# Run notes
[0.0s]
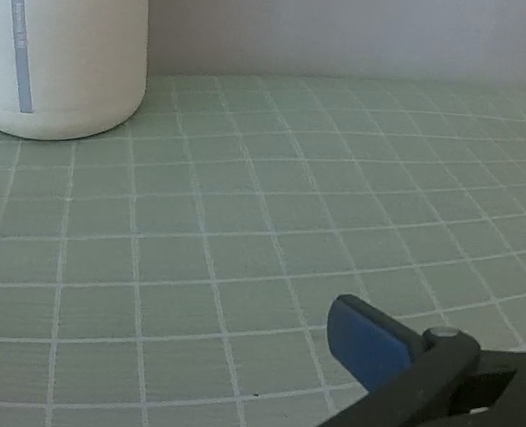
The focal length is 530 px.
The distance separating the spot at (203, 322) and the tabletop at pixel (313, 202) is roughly 12 cm.
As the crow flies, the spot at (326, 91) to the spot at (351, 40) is 7 cm.
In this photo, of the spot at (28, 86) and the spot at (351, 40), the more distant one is the spot at (351, 40).
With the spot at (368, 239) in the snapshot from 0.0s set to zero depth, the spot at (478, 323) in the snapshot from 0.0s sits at -4 cm.
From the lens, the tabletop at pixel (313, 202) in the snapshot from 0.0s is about 32 cm away.
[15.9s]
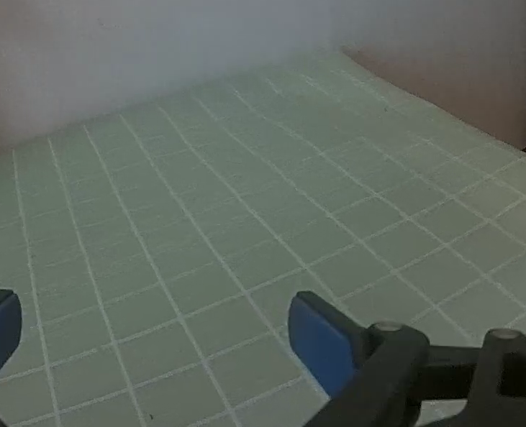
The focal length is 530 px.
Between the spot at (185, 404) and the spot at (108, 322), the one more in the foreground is the spot at (185, 404).
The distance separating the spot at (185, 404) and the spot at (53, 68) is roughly 39 cm.
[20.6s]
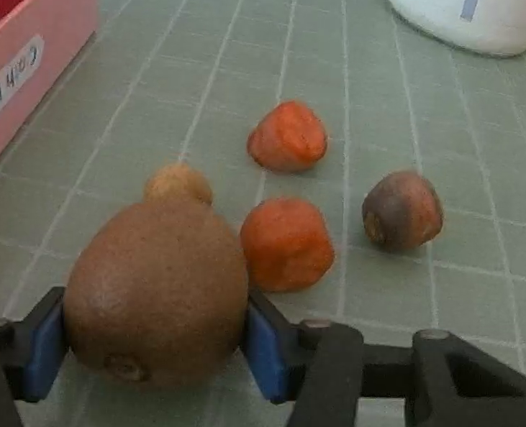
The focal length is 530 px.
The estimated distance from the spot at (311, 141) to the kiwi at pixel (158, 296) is 14 cm.
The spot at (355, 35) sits 35 cm from the camera.
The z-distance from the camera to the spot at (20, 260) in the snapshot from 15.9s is 34 cm.
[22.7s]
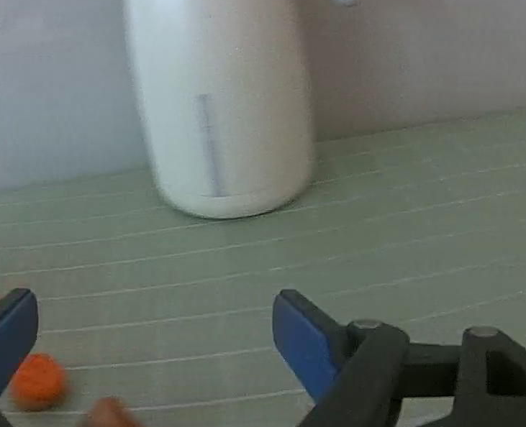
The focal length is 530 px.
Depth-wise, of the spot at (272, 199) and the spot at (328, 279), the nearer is the spot at (328, 279).
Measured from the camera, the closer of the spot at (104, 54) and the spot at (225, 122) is the spot at (225, 122).
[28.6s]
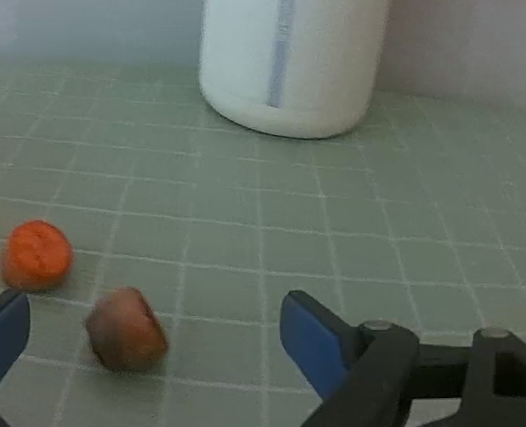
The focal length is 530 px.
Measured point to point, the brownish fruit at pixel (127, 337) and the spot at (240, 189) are 15 cm apart.
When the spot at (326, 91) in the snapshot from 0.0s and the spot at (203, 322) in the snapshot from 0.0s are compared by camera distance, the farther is the spot at (326, 91) in the snapshot from 0.0s.
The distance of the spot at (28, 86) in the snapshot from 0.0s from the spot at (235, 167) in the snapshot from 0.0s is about 14 cm.
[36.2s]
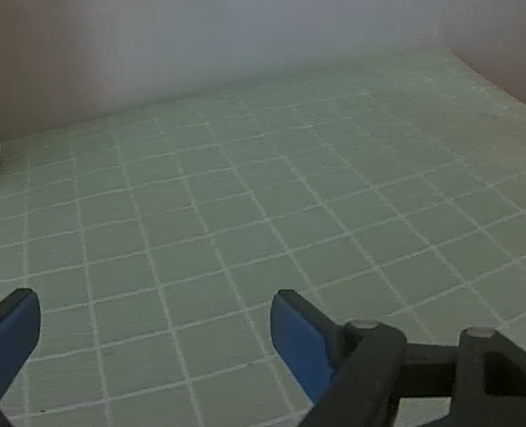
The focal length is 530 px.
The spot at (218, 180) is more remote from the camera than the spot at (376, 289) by 10 cm.
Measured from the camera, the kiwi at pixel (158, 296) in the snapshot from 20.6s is 11 cm away.
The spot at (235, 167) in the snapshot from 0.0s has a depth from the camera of 34 cm.
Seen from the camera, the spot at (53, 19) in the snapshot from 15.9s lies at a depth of 47 cm.
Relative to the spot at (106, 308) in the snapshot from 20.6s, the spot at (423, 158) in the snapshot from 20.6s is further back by 15 cm.
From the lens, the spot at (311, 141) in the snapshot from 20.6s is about 23 cm away.
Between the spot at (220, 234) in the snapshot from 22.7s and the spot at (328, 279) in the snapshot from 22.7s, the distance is 10 cm.
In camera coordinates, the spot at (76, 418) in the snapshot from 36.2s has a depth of 21 cm.
